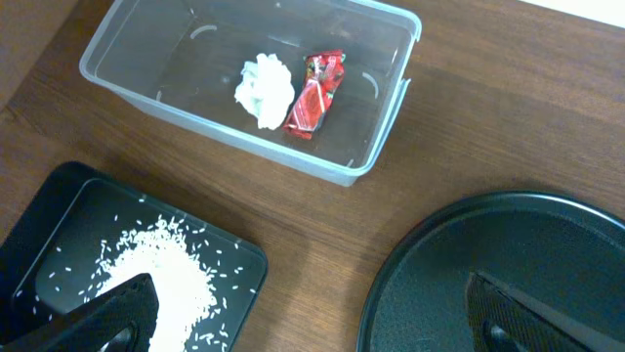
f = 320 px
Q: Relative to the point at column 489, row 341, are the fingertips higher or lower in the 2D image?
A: higher
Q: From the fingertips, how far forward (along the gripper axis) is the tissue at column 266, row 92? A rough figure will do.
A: 0.31 m
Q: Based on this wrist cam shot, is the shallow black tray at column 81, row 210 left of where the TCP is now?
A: yes
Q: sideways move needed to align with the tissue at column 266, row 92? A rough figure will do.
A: 0.05 m left
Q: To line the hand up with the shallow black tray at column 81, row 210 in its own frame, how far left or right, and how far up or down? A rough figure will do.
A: 0.28 m left, then 0.13 m down
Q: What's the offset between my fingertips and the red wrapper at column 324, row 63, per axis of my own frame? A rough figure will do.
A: 0.01 m right, then 0.03 m up, then 0.35 m forward
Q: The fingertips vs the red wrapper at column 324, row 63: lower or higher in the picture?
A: lower
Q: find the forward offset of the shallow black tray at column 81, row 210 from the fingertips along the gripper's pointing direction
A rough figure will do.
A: 0.25 m
